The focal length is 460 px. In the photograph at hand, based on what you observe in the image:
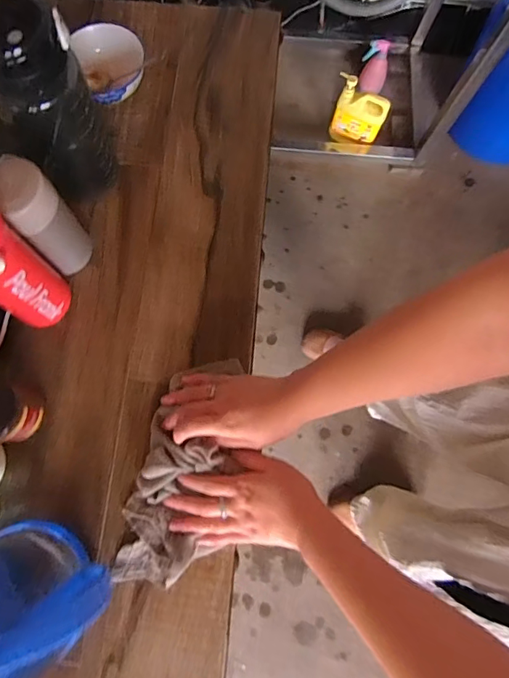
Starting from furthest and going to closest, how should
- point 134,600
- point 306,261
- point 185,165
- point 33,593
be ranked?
point 306,261, point 185,165, point 134,600, point 33,593

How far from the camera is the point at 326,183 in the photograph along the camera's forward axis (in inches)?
56.87

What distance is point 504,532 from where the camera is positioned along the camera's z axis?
555 mm

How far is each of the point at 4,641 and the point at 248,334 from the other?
36.9 centimetres

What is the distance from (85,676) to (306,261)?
1.11 metres

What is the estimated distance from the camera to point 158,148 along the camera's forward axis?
62.8cm

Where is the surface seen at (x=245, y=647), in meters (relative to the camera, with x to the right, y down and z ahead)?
(-0.028, 0.742, 1.206)

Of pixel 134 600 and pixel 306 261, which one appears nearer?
pixel 134 600

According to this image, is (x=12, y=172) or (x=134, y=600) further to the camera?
(x=134, y=600)

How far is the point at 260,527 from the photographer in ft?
1.65

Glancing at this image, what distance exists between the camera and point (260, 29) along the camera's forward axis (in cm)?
66.1

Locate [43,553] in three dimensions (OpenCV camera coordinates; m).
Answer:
(-0.212, 0.212, 0.469)

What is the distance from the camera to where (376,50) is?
1346 millimetres

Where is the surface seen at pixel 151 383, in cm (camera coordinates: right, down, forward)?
(-12.8, 5.3, 56.6)

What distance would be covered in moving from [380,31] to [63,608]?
68.84 inches

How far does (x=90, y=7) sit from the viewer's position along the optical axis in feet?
2.14

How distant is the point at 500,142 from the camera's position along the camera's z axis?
4.474ft

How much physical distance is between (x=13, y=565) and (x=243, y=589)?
914 millimetres

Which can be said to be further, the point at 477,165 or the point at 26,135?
the point at 477,165

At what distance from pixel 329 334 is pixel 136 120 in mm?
822

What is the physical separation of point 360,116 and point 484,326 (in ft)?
3.90

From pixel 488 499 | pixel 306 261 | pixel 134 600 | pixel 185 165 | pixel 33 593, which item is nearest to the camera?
pixel 33 593

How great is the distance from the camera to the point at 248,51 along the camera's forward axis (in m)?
0.66
